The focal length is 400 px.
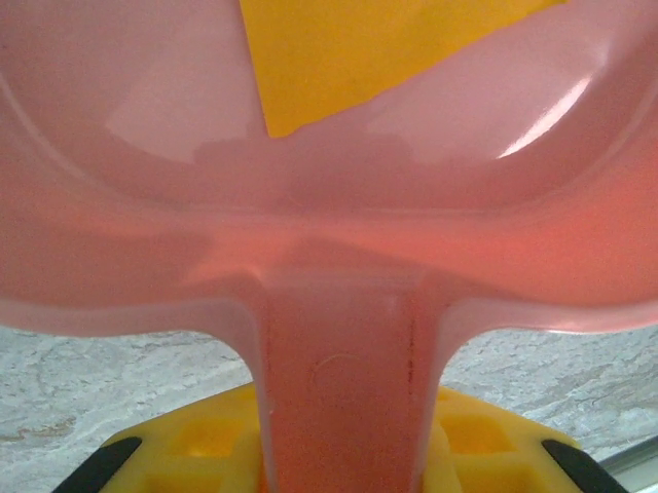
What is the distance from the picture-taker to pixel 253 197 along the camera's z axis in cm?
8.5

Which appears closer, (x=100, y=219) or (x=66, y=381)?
(x=100, y=219)

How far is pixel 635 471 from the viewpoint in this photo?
0.184 metres

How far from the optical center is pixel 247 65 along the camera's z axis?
0.078m

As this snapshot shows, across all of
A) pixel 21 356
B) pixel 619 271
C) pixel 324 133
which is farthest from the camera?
pixel 21 356

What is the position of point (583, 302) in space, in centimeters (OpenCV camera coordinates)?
(3.6, 0.8, 5.7)

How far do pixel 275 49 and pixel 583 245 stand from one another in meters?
0.066

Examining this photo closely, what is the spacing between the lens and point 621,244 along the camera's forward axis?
6.6cm

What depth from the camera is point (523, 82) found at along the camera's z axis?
81 mm

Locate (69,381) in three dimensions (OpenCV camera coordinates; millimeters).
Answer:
(-82, 42, 124)

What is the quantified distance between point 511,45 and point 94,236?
86 millimetres

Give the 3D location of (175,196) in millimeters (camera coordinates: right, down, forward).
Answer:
(-33, -11, 84)

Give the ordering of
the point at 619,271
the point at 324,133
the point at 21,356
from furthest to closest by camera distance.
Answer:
1. the point at 21,356
2. the point at 324,133
3. the point at 619,271

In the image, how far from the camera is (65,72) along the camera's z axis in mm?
76

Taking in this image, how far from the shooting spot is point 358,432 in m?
0.058

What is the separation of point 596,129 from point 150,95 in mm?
90

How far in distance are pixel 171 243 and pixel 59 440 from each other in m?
0.118

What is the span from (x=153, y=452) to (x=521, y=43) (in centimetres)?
9.7

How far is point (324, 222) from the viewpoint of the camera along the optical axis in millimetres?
81

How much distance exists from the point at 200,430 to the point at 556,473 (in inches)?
2.19

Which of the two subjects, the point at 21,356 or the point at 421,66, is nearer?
the point at 421,66

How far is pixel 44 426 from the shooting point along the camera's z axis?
0.135 m

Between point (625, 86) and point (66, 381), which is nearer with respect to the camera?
point (625, 86)
